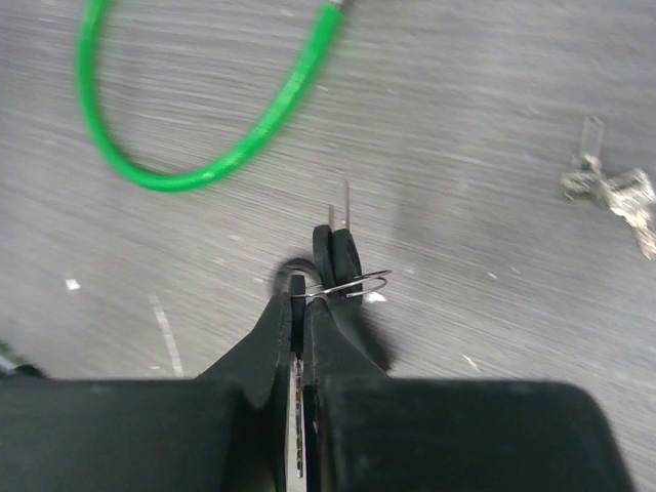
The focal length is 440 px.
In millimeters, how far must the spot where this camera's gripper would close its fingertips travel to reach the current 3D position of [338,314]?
127

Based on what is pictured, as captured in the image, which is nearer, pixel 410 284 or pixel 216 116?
pixel 410 284

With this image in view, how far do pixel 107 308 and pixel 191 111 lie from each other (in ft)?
0.598

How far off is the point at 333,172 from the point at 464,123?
7.9 centimetres

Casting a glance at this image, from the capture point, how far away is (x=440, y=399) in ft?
0.111

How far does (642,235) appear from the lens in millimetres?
213

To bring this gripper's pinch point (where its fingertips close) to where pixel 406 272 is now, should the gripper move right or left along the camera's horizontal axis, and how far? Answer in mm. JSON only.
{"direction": "right", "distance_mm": 56}

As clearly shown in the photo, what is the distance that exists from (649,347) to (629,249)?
48mm

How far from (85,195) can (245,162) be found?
0.170m

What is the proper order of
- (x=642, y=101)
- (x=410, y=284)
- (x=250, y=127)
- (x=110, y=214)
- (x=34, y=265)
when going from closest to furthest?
(x=642, y=101) < (x=410, y=284) < (x=250, y=127) < (x=110, y=214) < (x=34, y=265)

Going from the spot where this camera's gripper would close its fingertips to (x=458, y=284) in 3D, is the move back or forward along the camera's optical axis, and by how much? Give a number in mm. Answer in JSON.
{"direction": "forward", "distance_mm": 100}

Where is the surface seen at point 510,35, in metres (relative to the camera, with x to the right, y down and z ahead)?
(0.092, -0.106, 0.228)

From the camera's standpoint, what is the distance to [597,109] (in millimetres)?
216

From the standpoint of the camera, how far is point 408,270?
0.852 ft

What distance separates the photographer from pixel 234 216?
0.305m

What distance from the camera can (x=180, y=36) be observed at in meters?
0.310

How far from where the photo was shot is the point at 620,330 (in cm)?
22.0

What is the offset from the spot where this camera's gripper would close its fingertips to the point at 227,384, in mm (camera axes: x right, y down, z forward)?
(1, -7, -109)

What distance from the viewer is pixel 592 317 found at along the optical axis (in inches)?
8.84

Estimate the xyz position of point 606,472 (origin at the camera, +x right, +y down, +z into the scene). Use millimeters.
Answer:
(19, 16, 31)

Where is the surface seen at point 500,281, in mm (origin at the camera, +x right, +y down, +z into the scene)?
(92, 19, 240)

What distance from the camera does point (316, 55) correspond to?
0.258 meters

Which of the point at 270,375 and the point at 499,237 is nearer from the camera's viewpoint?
the point at 270,375

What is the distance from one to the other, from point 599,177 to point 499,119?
55 mm

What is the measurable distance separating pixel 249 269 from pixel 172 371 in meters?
0.114

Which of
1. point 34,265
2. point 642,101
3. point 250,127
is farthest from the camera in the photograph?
point 34,265
